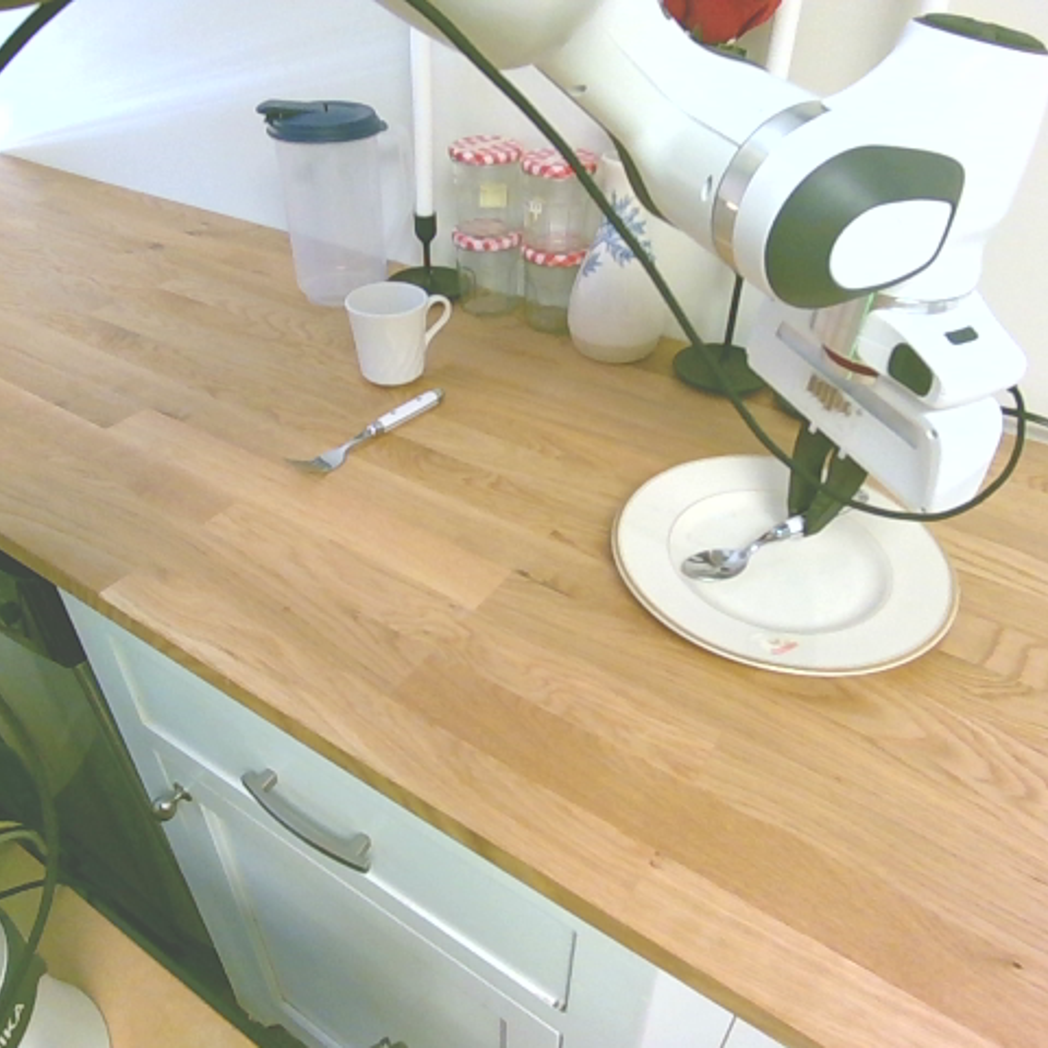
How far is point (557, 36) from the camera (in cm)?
30.4
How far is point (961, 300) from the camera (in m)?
0.486
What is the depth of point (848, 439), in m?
0.572
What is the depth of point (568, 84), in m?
0.432
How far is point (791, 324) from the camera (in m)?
0.598
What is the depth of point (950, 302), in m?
0.483
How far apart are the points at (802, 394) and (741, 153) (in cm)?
21.9
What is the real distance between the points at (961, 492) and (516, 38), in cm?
37.6
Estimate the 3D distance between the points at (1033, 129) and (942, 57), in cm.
6.5
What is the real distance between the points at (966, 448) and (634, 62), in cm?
28.1
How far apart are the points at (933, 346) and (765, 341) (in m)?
0.159
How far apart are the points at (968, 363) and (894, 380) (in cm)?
4.2
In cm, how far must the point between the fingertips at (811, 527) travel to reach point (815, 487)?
4.1
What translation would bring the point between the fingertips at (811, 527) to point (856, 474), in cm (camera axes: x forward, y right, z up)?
-6.3, 0.9, 3.7
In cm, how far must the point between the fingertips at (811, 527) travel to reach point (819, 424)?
9.4
